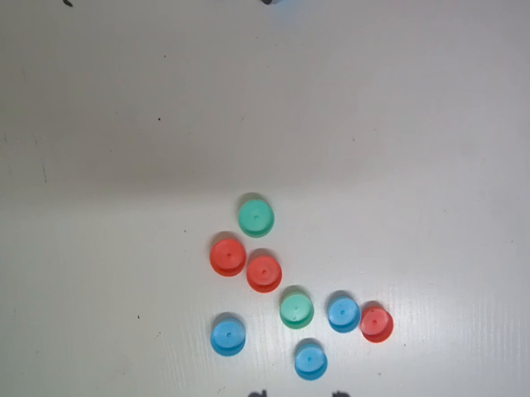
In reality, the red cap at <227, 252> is 2.7 cm wide.
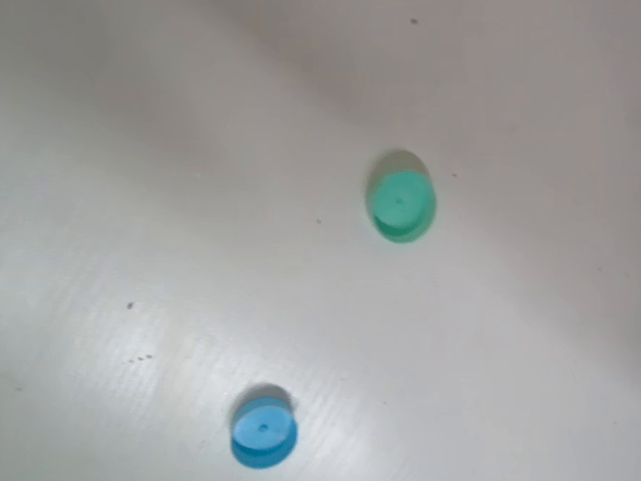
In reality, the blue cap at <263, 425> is 2.5 cm wide.
